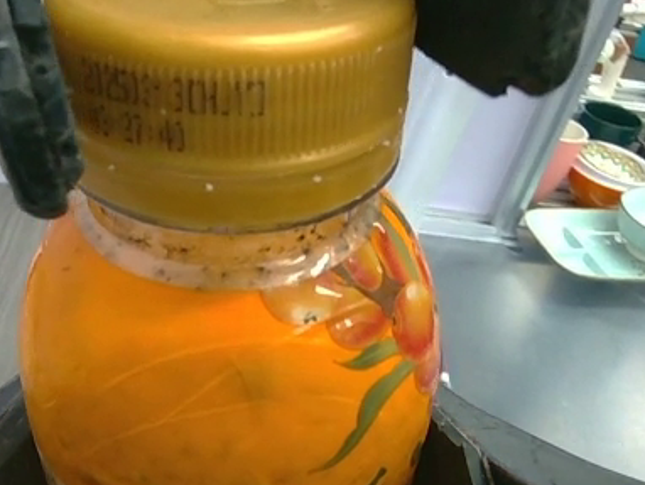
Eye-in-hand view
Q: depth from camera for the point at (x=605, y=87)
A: 49.6 inches
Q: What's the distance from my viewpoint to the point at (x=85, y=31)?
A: 2.4 inches
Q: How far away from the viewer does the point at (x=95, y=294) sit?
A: 3.0 inches
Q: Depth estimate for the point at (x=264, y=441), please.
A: 3.0 inches
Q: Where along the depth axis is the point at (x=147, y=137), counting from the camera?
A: 2.5 inches
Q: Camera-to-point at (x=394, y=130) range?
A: 3.0 inches
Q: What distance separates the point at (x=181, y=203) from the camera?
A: 2.7 inches
